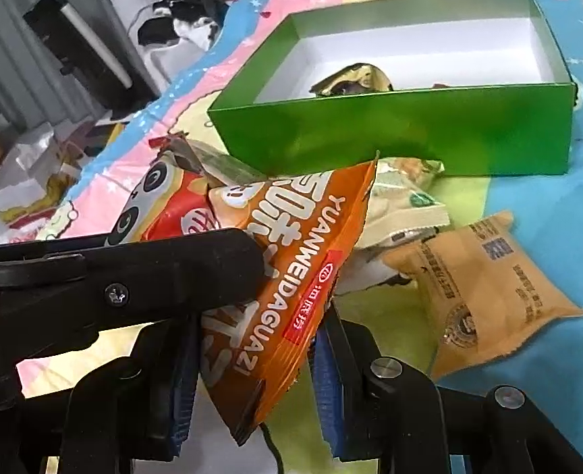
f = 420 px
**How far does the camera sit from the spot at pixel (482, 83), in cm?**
Its depth is about 33.9 centimetres.

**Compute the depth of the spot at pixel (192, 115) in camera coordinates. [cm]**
Close to 44.6 centimetres.

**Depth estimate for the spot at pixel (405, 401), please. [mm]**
The spot at pixel (405, 401) sits about 73 millimetres away.

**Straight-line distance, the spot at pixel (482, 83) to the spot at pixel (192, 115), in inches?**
I get 12.2 inches.

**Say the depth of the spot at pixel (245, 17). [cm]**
It's about 57.3 centimetres away.

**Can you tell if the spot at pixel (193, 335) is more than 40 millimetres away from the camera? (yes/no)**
Yes.

